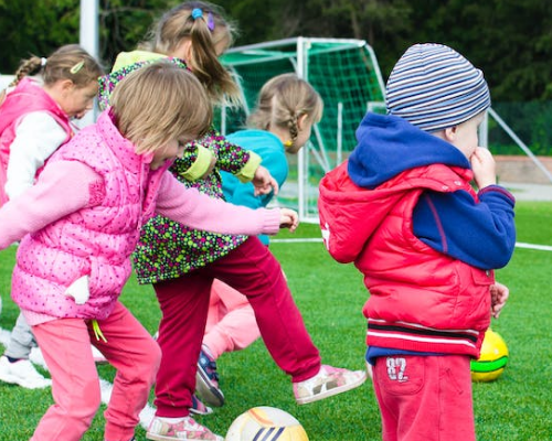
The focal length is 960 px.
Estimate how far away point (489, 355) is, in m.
4.980
